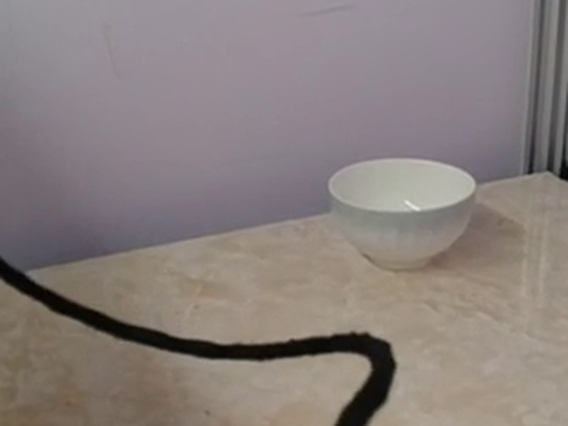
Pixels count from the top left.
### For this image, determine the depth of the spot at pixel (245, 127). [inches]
33.9 inches

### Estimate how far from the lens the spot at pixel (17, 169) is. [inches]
31.3 inches

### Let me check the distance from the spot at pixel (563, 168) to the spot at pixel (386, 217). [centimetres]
37.9 centimetres

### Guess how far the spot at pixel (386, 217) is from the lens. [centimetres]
69.7 centimetres

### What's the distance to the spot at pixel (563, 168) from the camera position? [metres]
0.996 metres

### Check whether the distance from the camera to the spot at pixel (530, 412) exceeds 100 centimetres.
No

